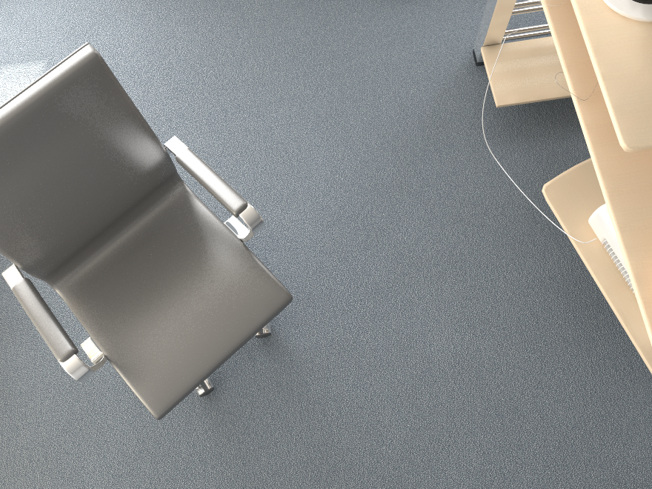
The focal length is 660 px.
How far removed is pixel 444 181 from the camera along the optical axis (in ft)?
8.16

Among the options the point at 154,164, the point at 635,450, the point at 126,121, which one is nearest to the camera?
the point at 126,121

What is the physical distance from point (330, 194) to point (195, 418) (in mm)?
940

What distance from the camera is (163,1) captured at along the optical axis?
2802 mm

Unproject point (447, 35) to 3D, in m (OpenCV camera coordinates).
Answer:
(0.50, -0.86, 2.70)

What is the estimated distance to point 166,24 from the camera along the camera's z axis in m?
2.76

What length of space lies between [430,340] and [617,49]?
1115mm

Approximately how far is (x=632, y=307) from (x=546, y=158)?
713 mm

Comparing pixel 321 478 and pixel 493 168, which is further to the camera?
pixel 493 168

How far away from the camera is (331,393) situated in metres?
2.25

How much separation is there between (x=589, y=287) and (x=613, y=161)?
763mm

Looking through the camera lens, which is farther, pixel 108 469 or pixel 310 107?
pixel 310 107

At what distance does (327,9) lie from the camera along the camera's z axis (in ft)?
9.06

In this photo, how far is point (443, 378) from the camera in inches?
88.7

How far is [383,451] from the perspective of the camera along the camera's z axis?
2.18 m

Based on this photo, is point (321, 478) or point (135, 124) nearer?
point (135, 124)

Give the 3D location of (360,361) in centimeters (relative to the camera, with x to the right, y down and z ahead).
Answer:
(12, 40, 228)

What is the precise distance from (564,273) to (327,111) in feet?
3.56

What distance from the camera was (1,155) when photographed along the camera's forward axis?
1.47m

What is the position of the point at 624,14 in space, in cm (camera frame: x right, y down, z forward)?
(75, -57, 164)

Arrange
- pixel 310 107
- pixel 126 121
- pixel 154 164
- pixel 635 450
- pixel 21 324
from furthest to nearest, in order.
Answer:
pixel 310 107 → pixel 21 324 → pixel 635 450 → pixel 154 164 → pixel 126 121

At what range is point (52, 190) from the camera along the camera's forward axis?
5.25 feet

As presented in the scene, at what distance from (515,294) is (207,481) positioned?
4.04ft
